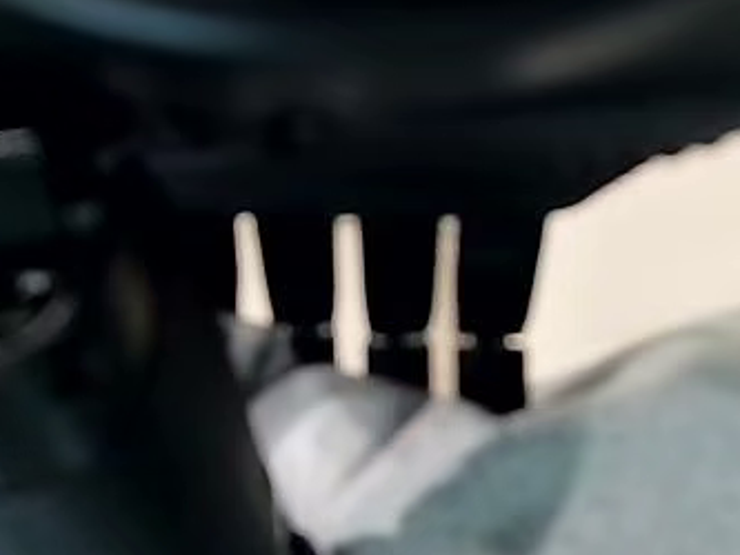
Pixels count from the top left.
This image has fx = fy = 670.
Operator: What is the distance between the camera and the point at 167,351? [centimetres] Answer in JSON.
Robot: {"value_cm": 6.5}
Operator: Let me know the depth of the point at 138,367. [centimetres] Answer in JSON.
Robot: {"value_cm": 6.1}
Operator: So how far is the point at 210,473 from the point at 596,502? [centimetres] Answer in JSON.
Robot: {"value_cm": 6.2}
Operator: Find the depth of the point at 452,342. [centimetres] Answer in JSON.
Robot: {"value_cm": 12.4}
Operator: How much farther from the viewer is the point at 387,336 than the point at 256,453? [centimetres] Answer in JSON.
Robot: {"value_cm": 4.0}
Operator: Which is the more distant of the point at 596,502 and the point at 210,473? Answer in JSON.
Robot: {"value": "point at 596,502"}
